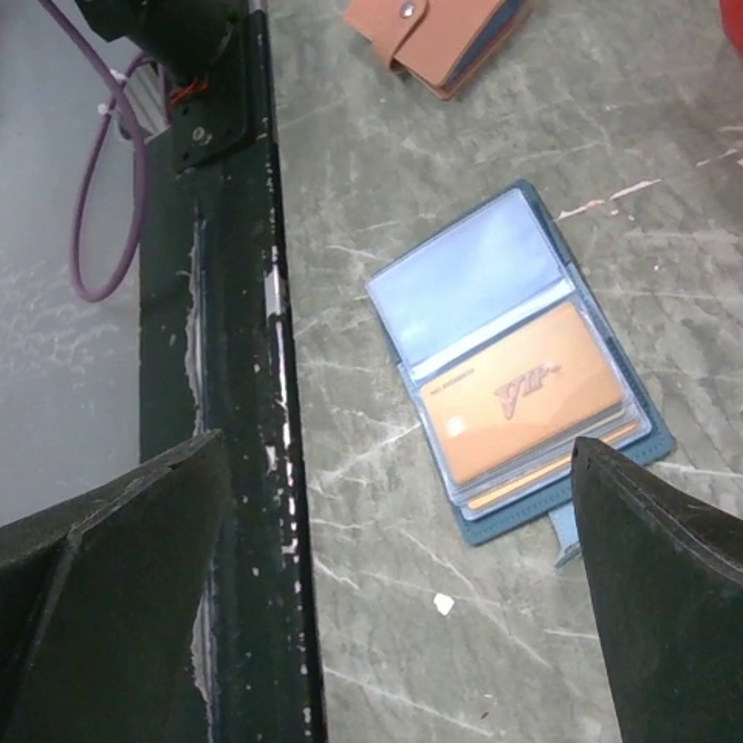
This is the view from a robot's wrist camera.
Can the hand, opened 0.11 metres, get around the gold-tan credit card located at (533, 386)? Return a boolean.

true

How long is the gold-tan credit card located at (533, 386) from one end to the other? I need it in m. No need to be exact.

0.09 metres

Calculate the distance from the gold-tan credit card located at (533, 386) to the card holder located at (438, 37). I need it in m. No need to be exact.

0.21 metres

